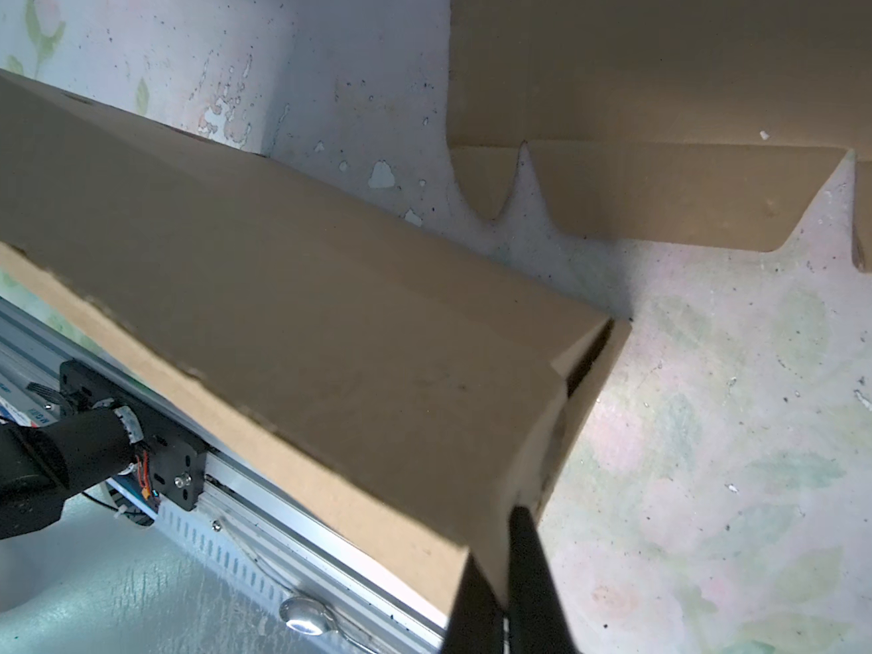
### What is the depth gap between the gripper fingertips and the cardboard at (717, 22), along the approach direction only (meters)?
0.186 meters or so.

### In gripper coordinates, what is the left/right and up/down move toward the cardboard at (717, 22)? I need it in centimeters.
It's 10.9 centimeters to the right and 9.2 centimeters up in the gripper's frame.

